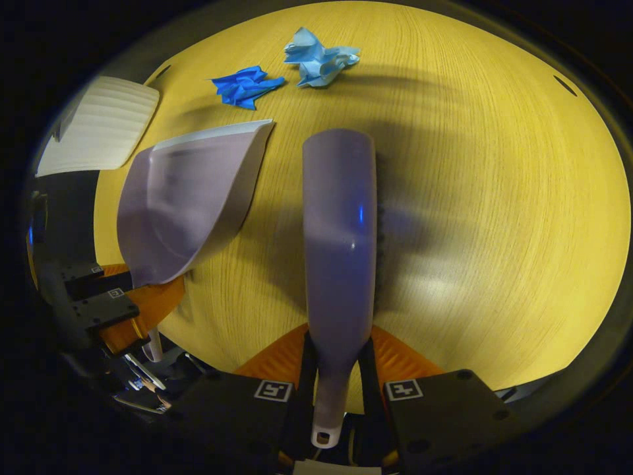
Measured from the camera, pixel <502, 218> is 4.0 in away.
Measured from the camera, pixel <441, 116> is 4.1 in away.
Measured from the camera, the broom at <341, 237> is 3.6 in away.
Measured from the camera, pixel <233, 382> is 2.4 in away.
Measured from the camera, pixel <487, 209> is 4.1 in away.
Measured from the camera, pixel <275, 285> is 6.3 in away.
